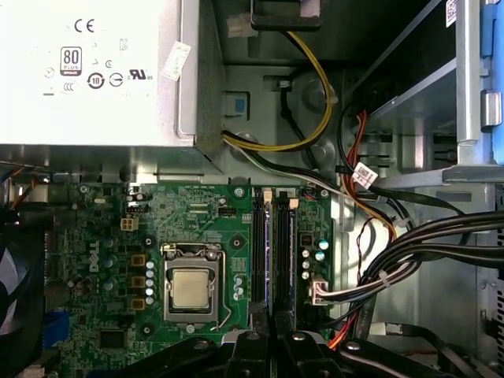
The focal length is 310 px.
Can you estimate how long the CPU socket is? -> roughly 6.5 cm
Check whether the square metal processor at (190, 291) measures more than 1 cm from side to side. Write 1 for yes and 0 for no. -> 1
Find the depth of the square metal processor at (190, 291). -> roughly 25.8 cm
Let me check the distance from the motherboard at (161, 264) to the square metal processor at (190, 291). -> roughly 3.3 cm
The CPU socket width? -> roughly 4.5 cm
